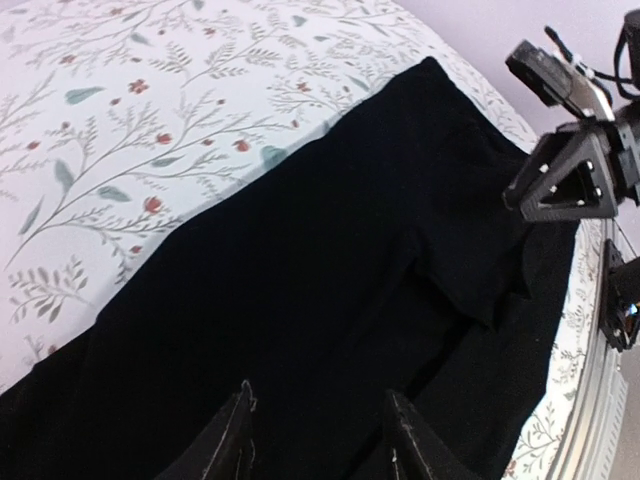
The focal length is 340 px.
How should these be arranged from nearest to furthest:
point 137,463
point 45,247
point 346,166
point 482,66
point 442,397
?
point 137,463 → point 45,247 → point 442,397 → point 346,166 → point 482,66

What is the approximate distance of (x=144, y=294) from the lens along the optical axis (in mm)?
148

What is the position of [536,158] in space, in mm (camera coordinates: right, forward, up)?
(183, 240, 64)

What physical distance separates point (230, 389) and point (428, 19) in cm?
63.6

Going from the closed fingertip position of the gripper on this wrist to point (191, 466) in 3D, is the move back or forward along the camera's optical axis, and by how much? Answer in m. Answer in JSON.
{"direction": "back", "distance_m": 0.038}

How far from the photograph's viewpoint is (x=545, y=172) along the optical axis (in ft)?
0.67

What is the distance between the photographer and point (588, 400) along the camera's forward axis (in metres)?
0.26

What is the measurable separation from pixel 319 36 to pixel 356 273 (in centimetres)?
28.1

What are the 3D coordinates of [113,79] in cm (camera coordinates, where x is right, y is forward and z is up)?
(-16.1, 21.8, 12.3)

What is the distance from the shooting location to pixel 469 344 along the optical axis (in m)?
0.22

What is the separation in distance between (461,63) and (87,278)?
1.843ft

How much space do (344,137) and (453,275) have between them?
13.2 cm

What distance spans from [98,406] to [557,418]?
0.35m

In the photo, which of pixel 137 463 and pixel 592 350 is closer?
pixel 137 463

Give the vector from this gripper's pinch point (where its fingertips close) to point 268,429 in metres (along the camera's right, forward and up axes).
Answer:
(-0.025, 0.059, -0.047)

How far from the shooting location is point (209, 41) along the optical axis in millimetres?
274

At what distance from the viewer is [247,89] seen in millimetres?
261

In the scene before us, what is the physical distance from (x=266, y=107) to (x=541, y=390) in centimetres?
33.1

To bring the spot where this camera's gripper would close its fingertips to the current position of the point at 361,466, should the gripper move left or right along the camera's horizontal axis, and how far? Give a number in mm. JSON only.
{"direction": "right", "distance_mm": 24}

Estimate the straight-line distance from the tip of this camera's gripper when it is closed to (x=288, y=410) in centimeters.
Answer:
8.0

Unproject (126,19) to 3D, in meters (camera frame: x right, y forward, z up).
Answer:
(-0.187, 0.252, 0.212)

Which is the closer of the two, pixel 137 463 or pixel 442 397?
pixel 137 463

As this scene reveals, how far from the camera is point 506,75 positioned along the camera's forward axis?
1.548ft

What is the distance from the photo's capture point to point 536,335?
10.04 inches

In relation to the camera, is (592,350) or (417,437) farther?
(592,350)

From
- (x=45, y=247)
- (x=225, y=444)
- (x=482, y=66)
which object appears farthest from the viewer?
(x=482, y=66)

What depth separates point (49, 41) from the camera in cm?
20.9
